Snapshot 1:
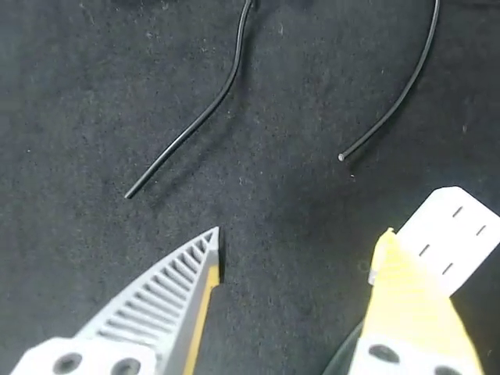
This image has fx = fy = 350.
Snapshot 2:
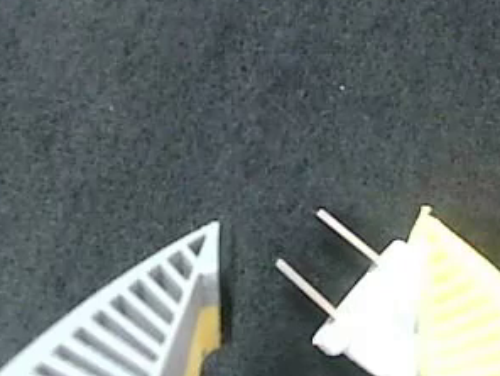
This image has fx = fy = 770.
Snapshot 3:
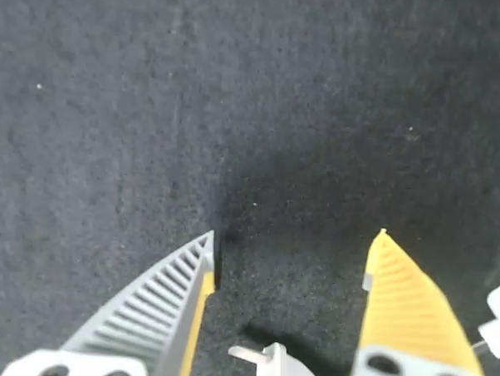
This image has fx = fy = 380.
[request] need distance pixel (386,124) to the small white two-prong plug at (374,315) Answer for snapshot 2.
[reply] 3.8 centimeters
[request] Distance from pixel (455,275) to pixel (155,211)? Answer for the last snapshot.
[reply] 10.3 centimeters
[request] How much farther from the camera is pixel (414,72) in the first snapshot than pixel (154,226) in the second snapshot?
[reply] 3.0 centimeters
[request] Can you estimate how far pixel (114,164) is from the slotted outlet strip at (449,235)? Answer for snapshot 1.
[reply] 16.4 centimeters
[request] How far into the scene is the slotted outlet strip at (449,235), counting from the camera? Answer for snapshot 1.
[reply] 15.2 centimeters
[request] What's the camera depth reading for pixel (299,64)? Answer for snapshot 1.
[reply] 18.7 centimeters
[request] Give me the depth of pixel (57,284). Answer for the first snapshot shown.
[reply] 18.3 centimeters
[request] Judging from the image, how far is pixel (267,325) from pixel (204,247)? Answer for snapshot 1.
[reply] 7.5 centimeters
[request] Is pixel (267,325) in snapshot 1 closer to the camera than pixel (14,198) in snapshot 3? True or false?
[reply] False
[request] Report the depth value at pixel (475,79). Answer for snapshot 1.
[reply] 17.8 centimeters
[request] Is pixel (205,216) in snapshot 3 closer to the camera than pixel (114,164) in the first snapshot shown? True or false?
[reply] True
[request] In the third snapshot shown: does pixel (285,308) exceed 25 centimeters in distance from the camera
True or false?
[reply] False
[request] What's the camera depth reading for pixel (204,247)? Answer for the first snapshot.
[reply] 11.8 centimeters
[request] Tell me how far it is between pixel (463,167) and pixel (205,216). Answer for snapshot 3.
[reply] 8.3 centimeters
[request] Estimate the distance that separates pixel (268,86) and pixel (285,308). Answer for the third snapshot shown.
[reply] 7.7 centimeters
